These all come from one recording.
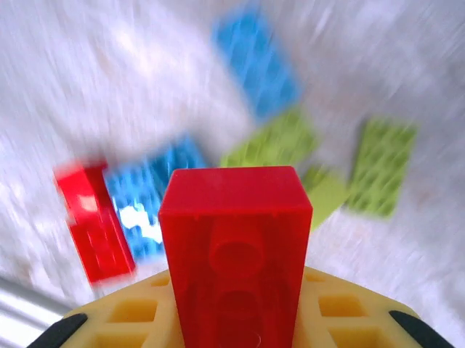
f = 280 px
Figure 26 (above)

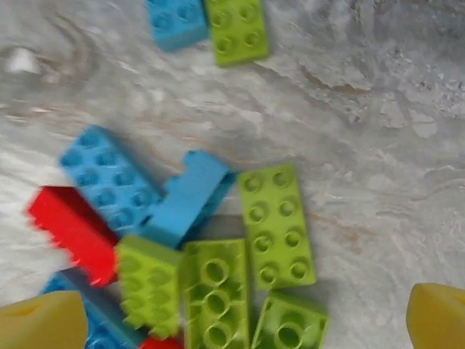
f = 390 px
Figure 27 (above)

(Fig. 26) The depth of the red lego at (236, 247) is 56 millimetres.
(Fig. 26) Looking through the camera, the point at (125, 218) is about 187 millimetres away.
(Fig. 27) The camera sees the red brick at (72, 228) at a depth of 209 millimetres.
